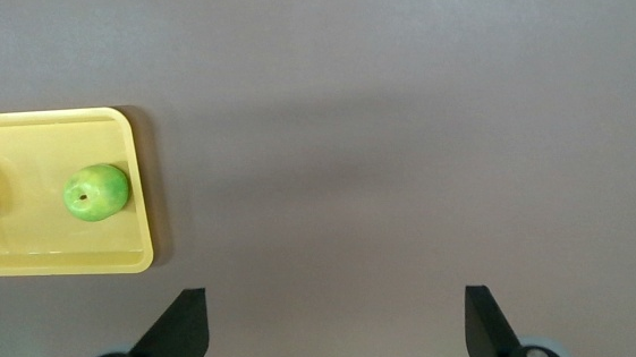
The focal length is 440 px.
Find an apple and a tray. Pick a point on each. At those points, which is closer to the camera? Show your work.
Apple: at (96, 192), depth: about 61.1 cm
Tray: at (68, 261), depth: about 70.0 cm
Depths: 61.1 < 70.0
Closer: apple
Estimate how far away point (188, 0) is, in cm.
61.4
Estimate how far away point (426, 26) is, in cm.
59.4
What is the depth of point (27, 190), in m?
0.69
